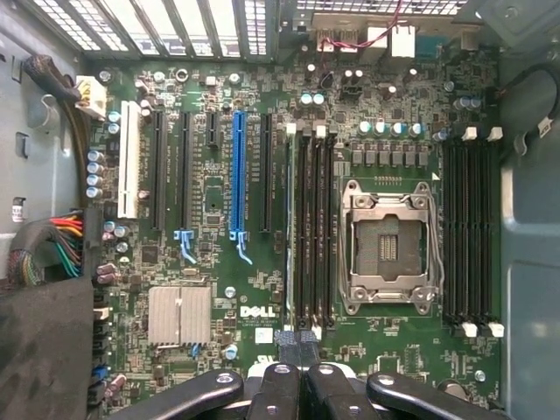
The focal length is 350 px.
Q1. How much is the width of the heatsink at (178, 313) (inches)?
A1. 1.8 in

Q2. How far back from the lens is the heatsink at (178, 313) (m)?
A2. 0.256 m

